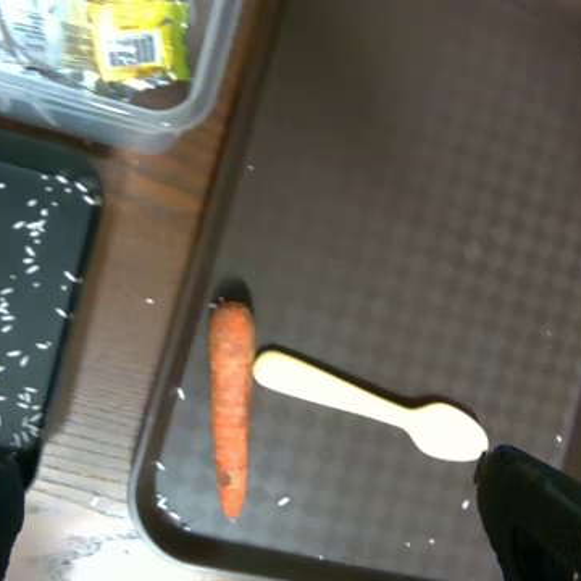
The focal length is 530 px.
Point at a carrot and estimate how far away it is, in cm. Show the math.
Pixel: (233, 328)
Edges: (232, 302), (232, 520)
Size in pixels = 520 - 302 = 218 px
Physical size: about 13.0 cm
Distance from the camera = focal length * physical size / size in pixels = 530 * 13.0 / 218 = 31.6 cm
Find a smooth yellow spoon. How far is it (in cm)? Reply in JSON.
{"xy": [447, 434], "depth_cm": 34.0}
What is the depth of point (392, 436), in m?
0.338
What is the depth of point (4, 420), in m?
0.293
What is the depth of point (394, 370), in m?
0.337
